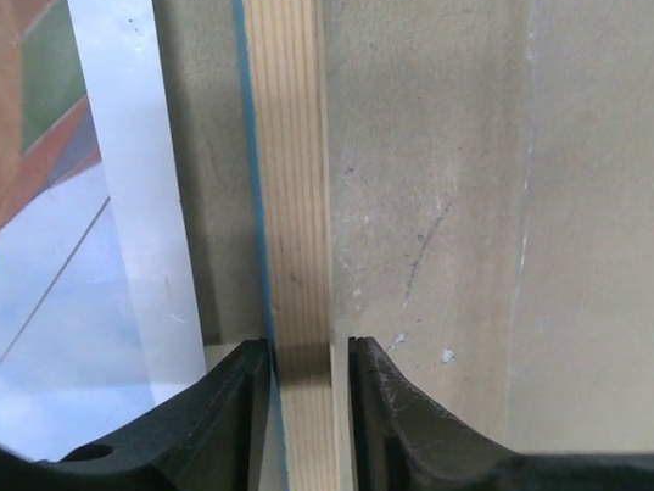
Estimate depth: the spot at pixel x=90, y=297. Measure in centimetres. Maybe 13.4 centimetres.
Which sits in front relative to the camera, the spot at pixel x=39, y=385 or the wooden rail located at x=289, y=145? Pretty sure it's the wooden rail located at x=289, y=145.
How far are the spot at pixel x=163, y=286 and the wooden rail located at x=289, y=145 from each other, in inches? Roughly 2.0 inches in a straight line.
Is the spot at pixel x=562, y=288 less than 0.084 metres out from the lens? no
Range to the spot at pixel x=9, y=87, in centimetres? I'd estimate 11.0 centimetres.
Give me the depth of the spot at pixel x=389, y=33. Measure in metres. It's about 0.129 metres away.
